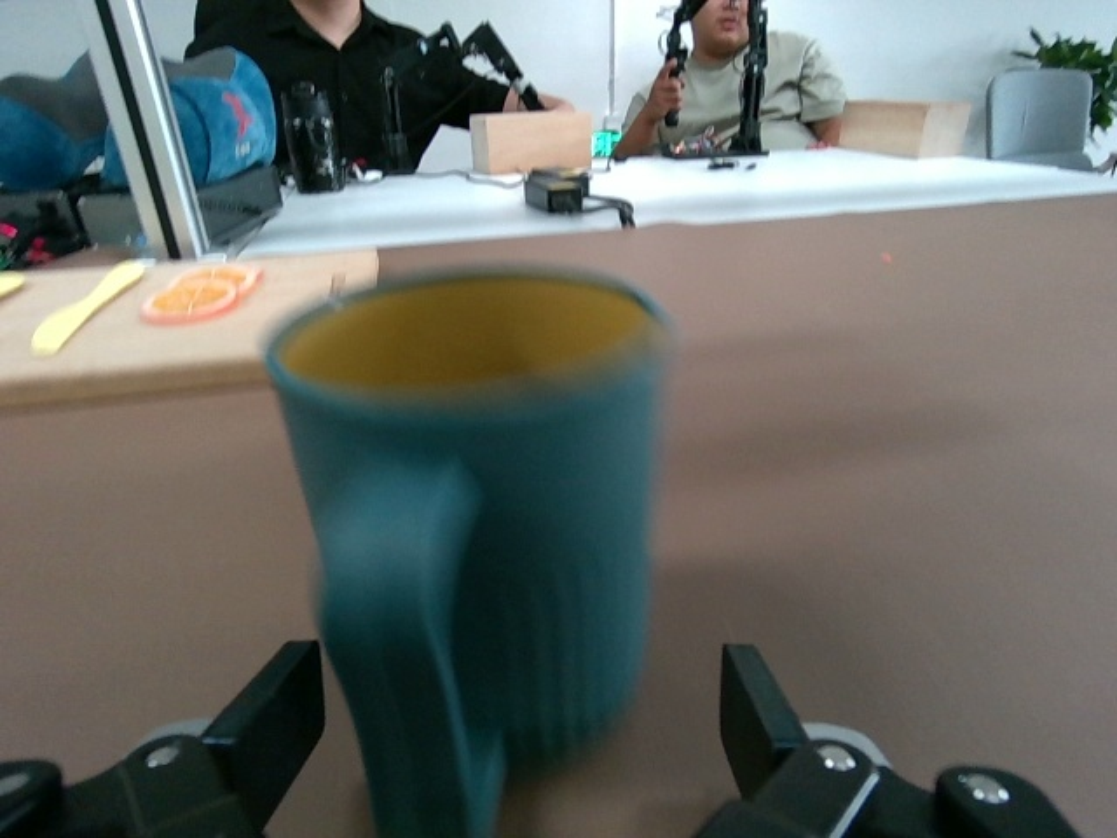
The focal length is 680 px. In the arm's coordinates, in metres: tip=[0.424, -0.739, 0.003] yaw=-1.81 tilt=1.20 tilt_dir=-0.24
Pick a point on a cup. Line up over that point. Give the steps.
Cup: pixel (472, 411)
Going straight down, the gripper lands at: (523, 708)
Gap right in the image ≈ -0.002 m
Gap up in the image ≈ -0.025 m, after correcting for the viewing angle (in raw pixels, the point is above the landing spot)
Image right, in the arm's axes = (cos(yaw), sin(yaw)) = (cos(-1.81), sin(-1.81)) = (-0.237, -0.972)
Image up, in the arm's axes = (-sin(yaw), cos(yaw)) = (0.972, -0.237)
Move = gap right × image right + gap up × image up = -0.002 × (-0.237, -0.972) + (-0.025) × (0.972, -0.237) = (-0.024, 0.008) m
New position = tip + move = (0.424, -0.739) + (-0.024, 0.008) = (0.400, -0.731) m
Distance to move = √((-0.024)² + 0.008²) = 0.025 m
Lined up before the move (within 0.02 m)? 0.025 ≥ 0.02, so no
